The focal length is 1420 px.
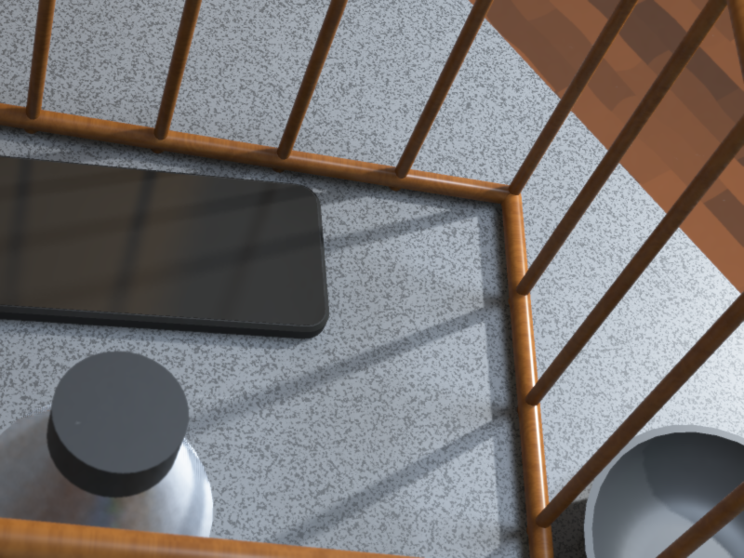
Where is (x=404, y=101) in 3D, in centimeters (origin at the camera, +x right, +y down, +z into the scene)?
(1.4, -7.6, 61.1)

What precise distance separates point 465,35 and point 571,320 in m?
0.131

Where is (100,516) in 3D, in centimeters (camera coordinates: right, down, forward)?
(-6.1, 5.4, 32.2)

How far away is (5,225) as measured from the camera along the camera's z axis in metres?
0.514

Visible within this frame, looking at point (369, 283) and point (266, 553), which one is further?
point (369, 283)

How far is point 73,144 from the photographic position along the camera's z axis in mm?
552

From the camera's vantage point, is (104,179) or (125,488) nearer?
(125,488)

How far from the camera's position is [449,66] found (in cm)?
52.1

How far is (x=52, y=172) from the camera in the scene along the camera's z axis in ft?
1.746

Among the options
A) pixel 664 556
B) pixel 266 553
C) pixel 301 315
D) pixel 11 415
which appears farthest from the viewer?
pixel 301 315

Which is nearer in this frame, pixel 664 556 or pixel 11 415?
pixel 664 556

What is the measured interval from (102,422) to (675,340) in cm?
32.7

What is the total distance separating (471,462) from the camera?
0.524 m

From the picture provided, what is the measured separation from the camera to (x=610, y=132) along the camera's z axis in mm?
1686

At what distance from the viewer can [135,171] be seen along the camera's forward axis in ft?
1.780

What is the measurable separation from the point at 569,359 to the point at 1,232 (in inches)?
8.21

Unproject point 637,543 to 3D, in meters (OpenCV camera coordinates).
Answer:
(0.097, 0.097, 0.520)

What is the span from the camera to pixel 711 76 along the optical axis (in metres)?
1.788

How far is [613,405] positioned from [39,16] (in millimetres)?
260

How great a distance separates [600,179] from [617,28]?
5.5cm

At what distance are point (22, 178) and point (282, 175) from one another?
10.4 centimetres

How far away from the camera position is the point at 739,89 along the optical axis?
5.870ft

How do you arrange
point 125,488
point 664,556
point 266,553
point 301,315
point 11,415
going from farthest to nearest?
point 301,315
point 11,415
point 664,556
point 125,488
point 266,553
